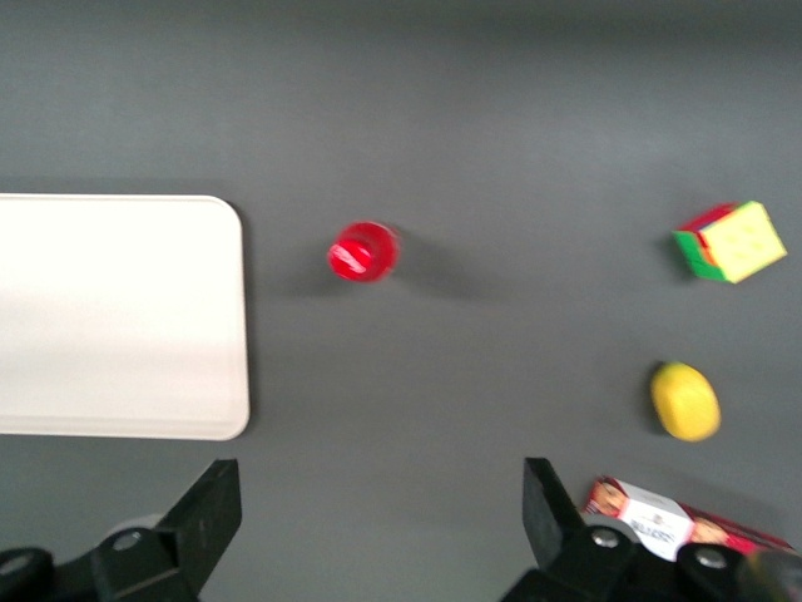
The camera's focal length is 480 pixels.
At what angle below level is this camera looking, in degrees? 81°
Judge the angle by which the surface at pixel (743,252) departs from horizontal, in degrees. 1°
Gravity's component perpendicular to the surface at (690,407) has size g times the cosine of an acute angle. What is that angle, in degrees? 7°
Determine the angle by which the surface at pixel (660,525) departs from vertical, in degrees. 85°
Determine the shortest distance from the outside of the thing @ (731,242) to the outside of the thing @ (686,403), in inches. 4 inches
